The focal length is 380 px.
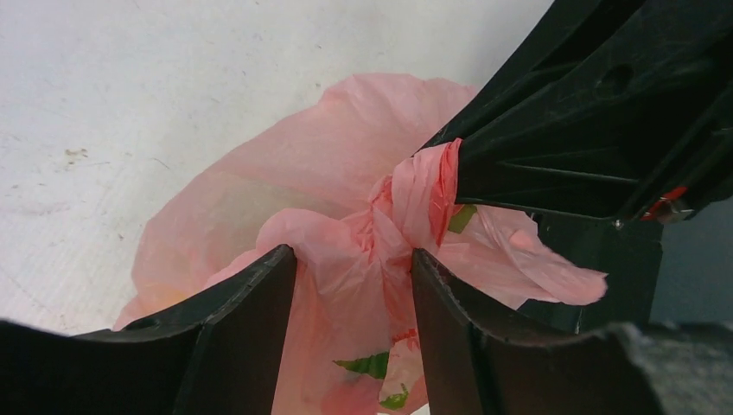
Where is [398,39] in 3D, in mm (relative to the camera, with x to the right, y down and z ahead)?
(32, -166, 358)

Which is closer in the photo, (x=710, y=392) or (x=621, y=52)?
(x=710, y=392)

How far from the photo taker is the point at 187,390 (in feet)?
0.198

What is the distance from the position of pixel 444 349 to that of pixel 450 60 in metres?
0.342

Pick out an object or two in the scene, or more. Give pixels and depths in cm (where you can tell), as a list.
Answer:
- faint yellowish tint (174, 298)
- bag (363, 285): 14.8 cm

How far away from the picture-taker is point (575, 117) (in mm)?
106

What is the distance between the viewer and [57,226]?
0.914ft

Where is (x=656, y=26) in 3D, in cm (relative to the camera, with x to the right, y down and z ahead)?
(7.0, -4.4, 8.8)

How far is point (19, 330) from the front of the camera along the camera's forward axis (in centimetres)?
3.5

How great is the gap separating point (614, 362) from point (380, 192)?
0.123 metres

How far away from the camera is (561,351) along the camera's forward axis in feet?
0.127

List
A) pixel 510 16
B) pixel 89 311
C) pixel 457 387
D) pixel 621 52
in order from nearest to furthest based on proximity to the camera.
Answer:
pixel 457 387 < pixel 621 52 < pixel 89 311 < pixel 510 16

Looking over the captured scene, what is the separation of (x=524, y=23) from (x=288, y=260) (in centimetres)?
38.7

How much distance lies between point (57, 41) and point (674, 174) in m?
0.413

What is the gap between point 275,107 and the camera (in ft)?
1.065

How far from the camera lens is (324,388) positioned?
16.3 cm

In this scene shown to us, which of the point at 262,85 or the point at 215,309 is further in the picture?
the point at 262,85

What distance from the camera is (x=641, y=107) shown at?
0.339 feet
